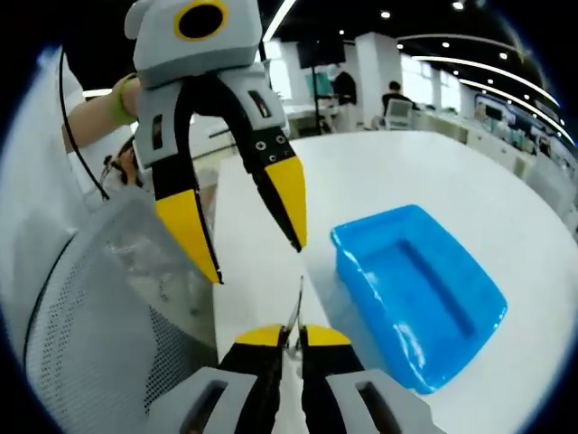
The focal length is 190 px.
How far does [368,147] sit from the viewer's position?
532 millimetres

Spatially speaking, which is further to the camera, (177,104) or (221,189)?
(221,189)

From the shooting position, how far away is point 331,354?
6.9 cm

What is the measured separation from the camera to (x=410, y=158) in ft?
1.462

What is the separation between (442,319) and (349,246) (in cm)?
13.4

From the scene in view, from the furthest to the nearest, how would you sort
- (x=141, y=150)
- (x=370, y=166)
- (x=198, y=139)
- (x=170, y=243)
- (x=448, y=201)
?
1. (x=198, y=139)
2. (x=370, y=166)
3. (x=448, y=201)
4. (x=170, y=243)
5. (x=141, y=150)

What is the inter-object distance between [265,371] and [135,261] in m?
0.199

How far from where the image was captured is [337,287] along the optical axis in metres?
0.195

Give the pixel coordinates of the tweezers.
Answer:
(298, 303)

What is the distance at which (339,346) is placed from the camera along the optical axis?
0.075 m

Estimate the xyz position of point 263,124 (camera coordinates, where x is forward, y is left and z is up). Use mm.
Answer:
(93, 16, 59)

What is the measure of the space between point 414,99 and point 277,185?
18.671 feet

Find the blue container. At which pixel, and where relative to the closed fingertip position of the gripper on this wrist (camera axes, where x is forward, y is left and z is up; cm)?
(415, 303), offset (3.1, -12.3, -1.1)

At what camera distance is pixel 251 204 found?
0.347 metres

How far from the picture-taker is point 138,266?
0.165m

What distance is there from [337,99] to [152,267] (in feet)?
7.608

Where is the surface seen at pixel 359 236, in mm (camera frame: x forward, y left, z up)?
(196, -73, -4)

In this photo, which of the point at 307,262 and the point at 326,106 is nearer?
the point at 307,262

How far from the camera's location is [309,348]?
0.249 ft
